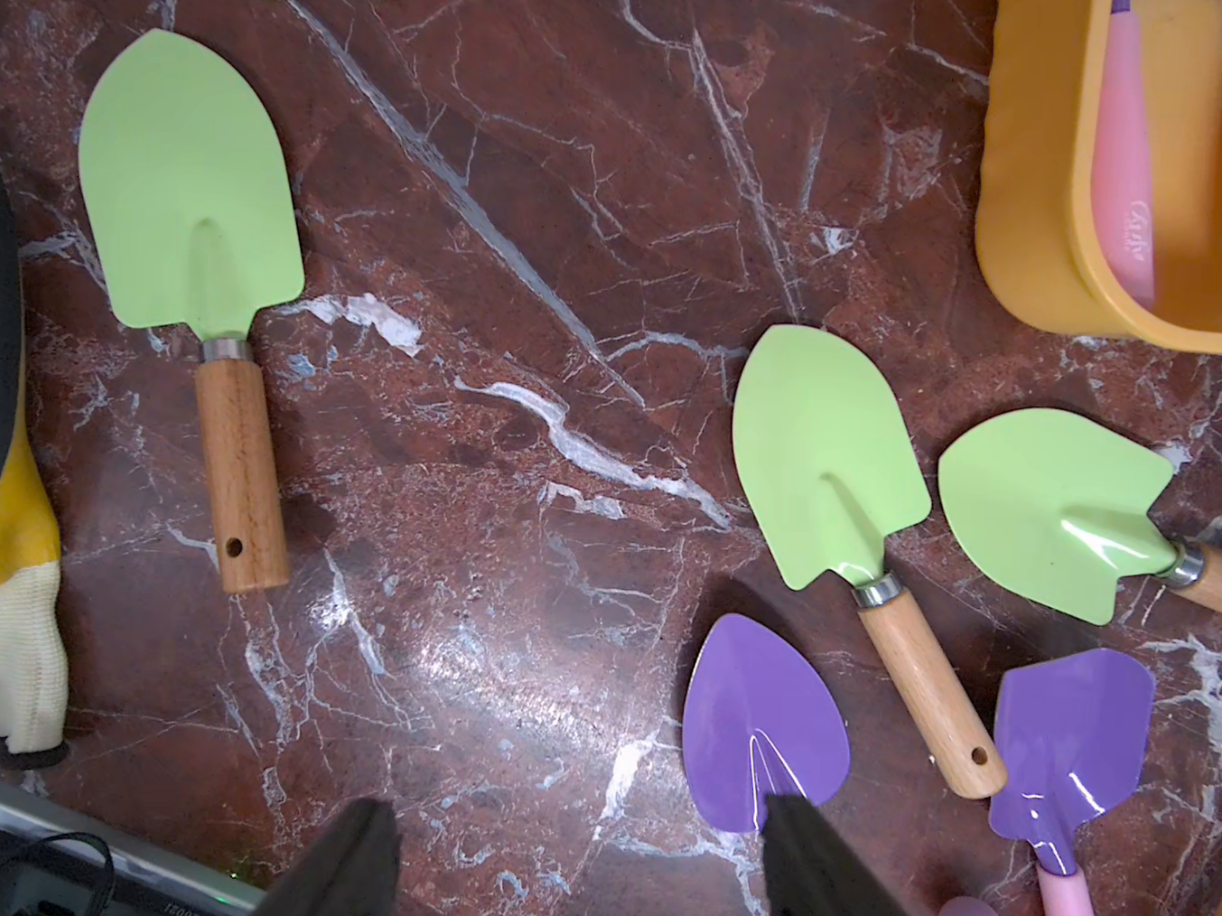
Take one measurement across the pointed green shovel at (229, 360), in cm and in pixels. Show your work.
True size ~ 19.4 cm
Edges: (148, 33), (285, 583)
Apparent size = sqrt((285 - 148)**2 + (583 - 33)**2) = 567 px
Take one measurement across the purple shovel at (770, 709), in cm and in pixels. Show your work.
True size ~ 6.5 cm
Edges: (682, 748), (824, 686)
Apparent size = sqrt((824 - 682)**2 + (748 - 686)**2) = 155 px
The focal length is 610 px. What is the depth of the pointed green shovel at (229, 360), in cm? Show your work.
Distance from the camera = focal length * true size / apparent size = 610 * 19.4 / 567 = 20.9 cm
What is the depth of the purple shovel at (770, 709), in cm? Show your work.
Distance from the camera = focal length * true size / apparent size = 610 * 6.5 / 155 = 25.6 cm
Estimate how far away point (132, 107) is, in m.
0.222
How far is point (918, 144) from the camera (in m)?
0.241
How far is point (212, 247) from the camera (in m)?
0.231
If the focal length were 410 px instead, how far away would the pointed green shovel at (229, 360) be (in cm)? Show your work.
Distance from the camera = focal length * true size / apparent size = 410 * 19.4 / 567 = 14.0 cm
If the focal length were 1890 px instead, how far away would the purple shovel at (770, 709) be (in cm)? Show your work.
Distance from the camera = focal length * true size / apparent size = 1890 * 6.5 / 155 = 79.3 cm
